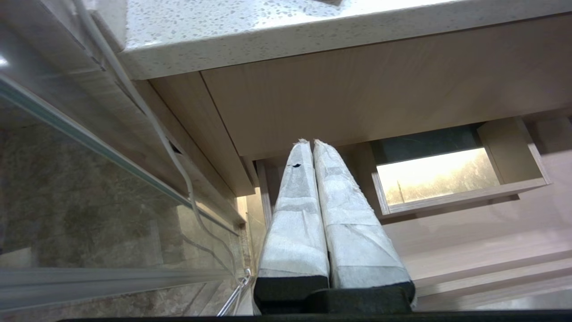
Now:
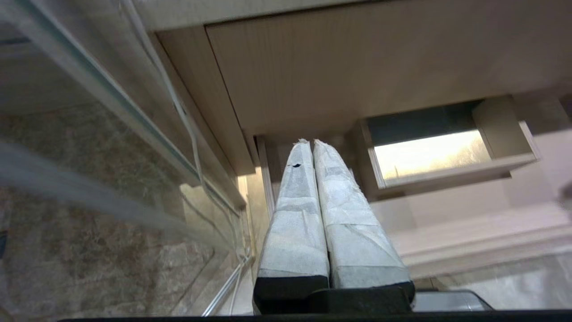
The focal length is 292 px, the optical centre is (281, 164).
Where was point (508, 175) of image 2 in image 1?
[517, 197]
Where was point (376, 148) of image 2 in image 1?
[380, 169]
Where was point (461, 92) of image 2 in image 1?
[470, 117]
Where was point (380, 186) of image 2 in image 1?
[383, 212]
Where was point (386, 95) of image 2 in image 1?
[391, 123]
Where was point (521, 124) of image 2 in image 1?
[530, 147]
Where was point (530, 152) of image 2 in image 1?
[540, 177]
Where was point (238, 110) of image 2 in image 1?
[237, 141]
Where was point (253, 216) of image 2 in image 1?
[253, 234]
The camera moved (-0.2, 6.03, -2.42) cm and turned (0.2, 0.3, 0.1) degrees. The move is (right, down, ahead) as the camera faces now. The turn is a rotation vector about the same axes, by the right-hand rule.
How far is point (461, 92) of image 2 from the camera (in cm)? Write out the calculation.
Same point in image 1: (470, 117)
Lens distortion: small
Corrected for the turn = (470, 117) rotated by (-0.2, -0.3, -0.1) degrees = (468, 118)
Disparity in y = 118 - 92 = 26 px
Pixels from centre = 118 - 164 = -46 px
Depth = (focal length * move down - pixels from centre * move ahead) / disparity = (292 * 6.03 - (-46) * (-2.42)) / 26 = (1760.76 - 111.32) / 26 = 1649.44 / 26 = 63.4 cm
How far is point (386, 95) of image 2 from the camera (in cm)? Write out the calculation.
Same point in image 1: (391, 123)
Lens distortion: small
Corrected for the turn = (391, 123) rotated by (-0.2, -0.3, -0.1) degrees = (389, 124)
Disparity in y = 124 - 95 = 29 px
Pixels from centre = 124 - 164 = -40 px
Depth = (focal length * move down - pixels from centre * move ahead) / disparity = (292 * 6.03 - (-40) * (-2.42)) / 29 = (1760.76 - 96.8) / 29 = 1663.96 / 29 = 57.4 cm
